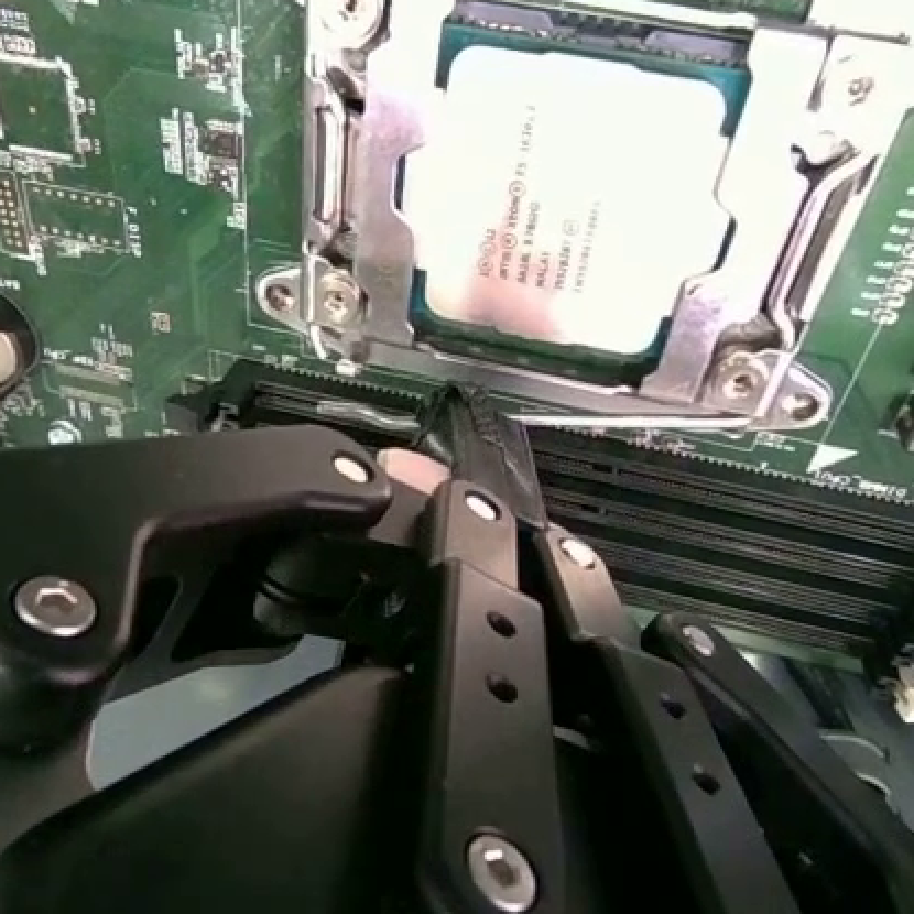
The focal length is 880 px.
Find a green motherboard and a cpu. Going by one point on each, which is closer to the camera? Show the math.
Green motherboard: pixel (40, 159), depth ≈ 15.7 cm
Cpu: pixel (578, 201), depth ≈ 13.1 cm
Comparison: 13.1 < 15.7
Answer: cpu
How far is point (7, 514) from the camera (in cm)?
8.1
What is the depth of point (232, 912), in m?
0.062
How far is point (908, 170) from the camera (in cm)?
12.4
